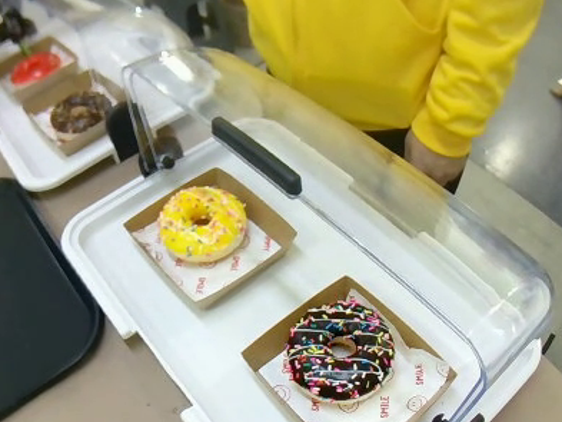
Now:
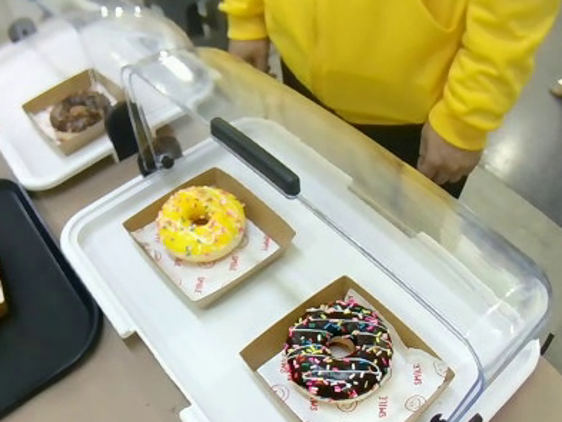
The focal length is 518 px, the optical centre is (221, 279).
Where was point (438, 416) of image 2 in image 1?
[440, 417]
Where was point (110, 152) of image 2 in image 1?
[111, 152]
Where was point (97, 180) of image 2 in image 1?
[98, 181]
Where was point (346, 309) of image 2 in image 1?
[348, 309]
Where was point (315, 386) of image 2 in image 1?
[316, 387]
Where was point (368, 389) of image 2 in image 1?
[370, 390]
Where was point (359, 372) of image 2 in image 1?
[361, 372]
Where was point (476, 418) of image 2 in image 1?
[478, 418]
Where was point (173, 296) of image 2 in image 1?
[174, 297]
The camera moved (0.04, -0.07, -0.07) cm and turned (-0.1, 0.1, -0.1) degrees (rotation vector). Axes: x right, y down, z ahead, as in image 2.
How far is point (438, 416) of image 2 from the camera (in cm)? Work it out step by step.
In image 1: (440, 417)
Lens distortion: too large to triangulate
Depth by eye ≈ 36.4 cm
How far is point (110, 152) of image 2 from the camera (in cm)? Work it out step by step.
In image 1: (111, 152)
Lens distortion: small
Corrected for the turn = (111, 152) rotated by (0.1, -0.1, 0.1) degrees = (110, 151)
Shift in y = 151 − 152 = -1 px, too small to triangulate
Depth by eye ≈ 65.4 cm
